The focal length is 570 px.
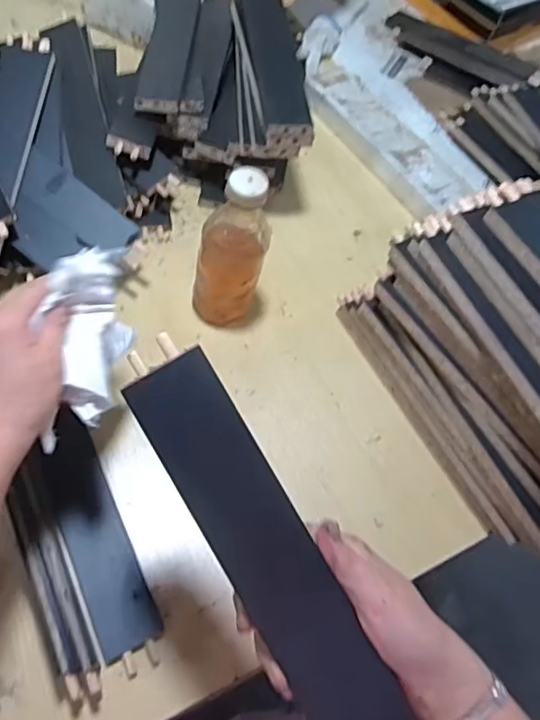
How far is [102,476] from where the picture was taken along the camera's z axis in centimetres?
57.4

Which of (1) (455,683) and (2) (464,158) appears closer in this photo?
(1) (455,683)

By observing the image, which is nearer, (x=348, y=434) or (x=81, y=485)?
(x=81, y=485)

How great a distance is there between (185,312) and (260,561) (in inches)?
15.35

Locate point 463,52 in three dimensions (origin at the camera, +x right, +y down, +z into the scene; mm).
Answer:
(352, -566, 1042)

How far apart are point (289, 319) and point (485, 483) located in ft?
0.898

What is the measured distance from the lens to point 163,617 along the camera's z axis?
53.4 centimetres

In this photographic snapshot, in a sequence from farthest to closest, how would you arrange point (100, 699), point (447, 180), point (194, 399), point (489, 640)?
point (489, 640) > point (447, 180) > point (100, 699) > point (194, 399)

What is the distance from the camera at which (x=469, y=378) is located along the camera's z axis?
1.872 ft

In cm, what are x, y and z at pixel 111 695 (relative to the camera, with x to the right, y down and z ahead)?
(-13.5, 28.0, 50.4)

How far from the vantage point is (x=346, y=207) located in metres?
0.820

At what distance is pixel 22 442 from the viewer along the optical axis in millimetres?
376

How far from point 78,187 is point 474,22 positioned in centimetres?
84.4

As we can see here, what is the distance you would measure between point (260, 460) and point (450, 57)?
0.974 metres

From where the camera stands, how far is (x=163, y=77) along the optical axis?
691 mm

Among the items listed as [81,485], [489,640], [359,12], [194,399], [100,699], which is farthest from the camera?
[489,640]

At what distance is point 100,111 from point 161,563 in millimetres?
524

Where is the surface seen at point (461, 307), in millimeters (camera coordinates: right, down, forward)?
(169, -50, 532)

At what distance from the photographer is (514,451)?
0.560 meters

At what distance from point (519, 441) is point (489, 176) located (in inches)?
20.75

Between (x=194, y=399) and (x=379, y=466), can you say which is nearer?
(x=194, y=399)

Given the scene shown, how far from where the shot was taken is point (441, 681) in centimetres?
36.3

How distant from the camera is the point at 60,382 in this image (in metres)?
0.403
